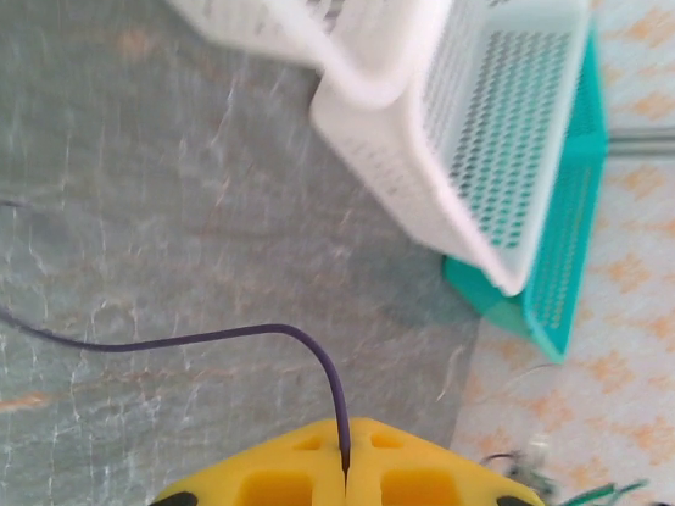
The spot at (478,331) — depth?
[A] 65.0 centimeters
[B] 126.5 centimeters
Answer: [A] 65.0 centimeters
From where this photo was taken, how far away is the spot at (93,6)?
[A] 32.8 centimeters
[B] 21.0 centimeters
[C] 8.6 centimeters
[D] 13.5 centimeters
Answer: [B] 21.0 centimeters
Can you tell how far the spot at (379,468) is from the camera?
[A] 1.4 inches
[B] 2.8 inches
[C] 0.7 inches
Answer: [B] 2.8 inches
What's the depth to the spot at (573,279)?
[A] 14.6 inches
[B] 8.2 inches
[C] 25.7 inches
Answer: [C] 25.7 inches
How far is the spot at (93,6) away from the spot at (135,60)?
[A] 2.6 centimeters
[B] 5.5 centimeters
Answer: [A] 2.6 centimeters
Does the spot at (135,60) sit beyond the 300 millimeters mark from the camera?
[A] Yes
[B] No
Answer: [B] No
